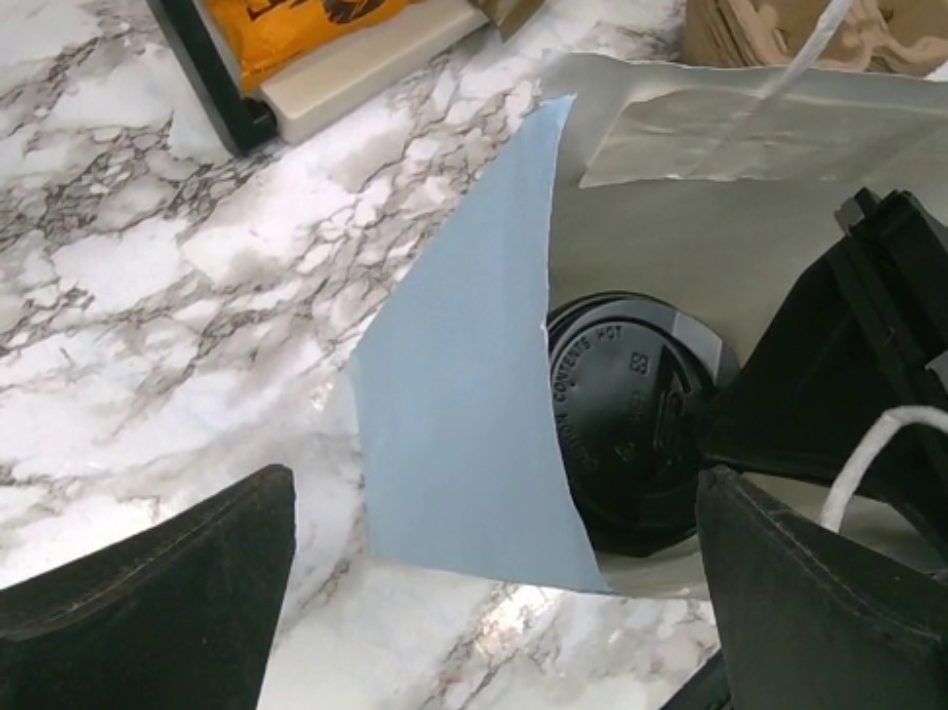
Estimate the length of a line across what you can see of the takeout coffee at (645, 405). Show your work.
Physical size ≈ 8.6 cm
Edge pixels: (640, 295), (653, 552)
Size in pixels = √((653 − 640)² + (552 − 295)²) = 257 px
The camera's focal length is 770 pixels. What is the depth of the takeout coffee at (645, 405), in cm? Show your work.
Depth = focal length × physical size ÷ size in pixels = 770 × 8.6 ÷ 257 = 25.8 cm
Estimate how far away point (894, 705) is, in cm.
7.1
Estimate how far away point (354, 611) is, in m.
0.38
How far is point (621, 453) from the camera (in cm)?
24.8
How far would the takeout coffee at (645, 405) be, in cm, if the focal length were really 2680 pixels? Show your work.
Depth = focal length × physical size ÷ size in pixels = 2680 × 8.6 ÷ 257 = 89.7 cm
